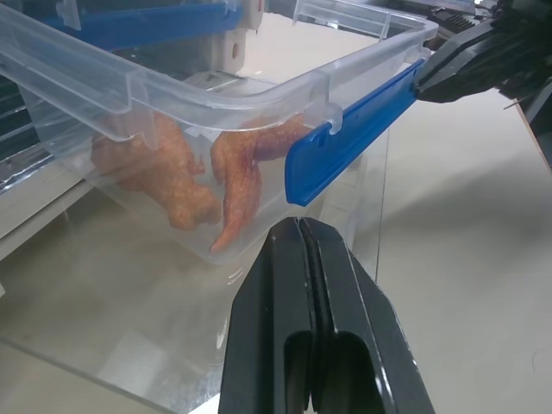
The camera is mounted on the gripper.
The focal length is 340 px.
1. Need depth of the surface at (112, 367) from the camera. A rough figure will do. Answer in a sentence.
The range from the camera to the surface at (112, 367) is 131 mm.
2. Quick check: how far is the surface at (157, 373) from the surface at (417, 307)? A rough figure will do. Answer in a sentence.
Measured in 3D, the distance from the surface at (157, 373) to the surface at (417, 307) is 129 mm.
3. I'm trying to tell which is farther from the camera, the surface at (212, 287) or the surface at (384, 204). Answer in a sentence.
Given the surface at (212, 287) and the surface at (384, 204), the farther one from the lens is the surface at (384, 204).
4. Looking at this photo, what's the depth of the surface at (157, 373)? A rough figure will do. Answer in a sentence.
The surface at (157, 373) lies at roughly 131 mm from the camera.
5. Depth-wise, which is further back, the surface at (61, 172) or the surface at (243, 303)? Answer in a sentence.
Out of the surface at (61, 172) and the surface at (243, 303), the one further from the camera is the surface at (61, 172).
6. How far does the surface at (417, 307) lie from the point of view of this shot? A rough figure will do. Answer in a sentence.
The surface at (417, 307) sits 177 mm from the camera.
